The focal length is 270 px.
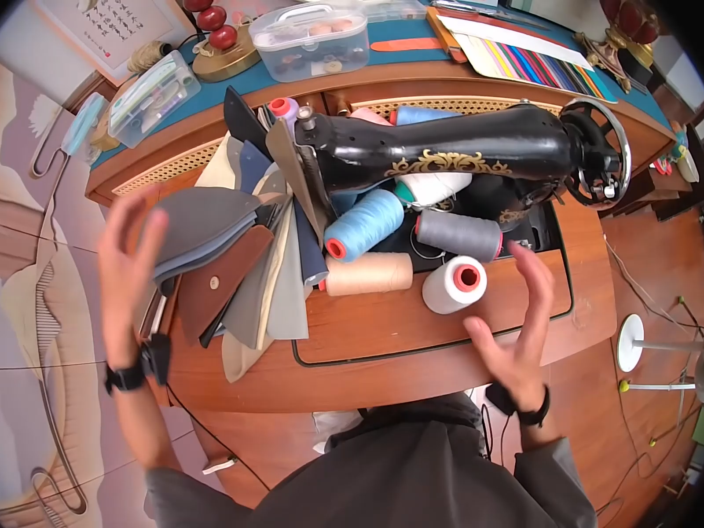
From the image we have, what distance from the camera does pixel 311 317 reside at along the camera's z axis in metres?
0.343

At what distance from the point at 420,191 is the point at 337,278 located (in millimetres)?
144

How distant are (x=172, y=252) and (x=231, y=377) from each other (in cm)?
19.5

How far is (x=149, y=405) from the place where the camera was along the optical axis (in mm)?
225

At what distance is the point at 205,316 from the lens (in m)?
0.327

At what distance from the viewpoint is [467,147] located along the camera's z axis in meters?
0.196

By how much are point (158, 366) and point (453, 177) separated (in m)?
0.422

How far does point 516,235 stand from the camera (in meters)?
0.453

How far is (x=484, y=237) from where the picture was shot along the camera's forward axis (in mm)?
296

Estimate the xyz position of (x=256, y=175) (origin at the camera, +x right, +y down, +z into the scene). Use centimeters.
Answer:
(-12.8, -12.2, 33.8)

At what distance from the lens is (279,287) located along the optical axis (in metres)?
0.299

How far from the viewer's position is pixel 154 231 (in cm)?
18.9

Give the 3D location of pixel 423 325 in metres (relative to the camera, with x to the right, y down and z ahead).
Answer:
(0.092, 0.077, 0.330)

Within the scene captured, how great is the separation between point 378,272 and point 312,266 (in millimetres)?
74

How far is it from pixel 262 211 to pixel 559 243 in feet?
1.467

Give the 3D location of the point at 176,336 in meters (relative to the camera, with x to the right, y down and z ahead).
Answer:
(-0.269, 0.110, 0.342)

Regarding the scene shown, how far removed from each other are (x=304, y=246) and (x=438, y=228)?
0.523 ft

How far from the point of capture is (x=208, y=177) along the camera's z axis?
1.202 ft
